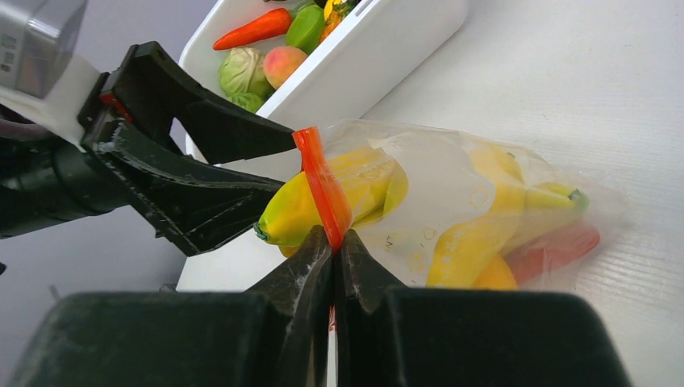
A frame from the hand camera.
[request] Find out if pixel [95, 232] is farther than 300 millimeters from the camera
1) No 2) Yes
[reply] 2)
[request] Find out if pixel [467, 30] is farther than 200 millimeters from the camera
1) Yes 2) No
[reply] 1)
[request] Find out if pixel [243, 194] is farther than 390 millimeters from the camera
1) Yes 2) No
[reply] 2)
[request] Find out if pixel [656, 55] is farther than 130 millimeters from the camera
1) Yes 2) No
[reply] 1)
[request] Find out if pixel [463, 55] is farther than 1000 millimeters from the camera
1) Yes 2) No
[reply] 2)
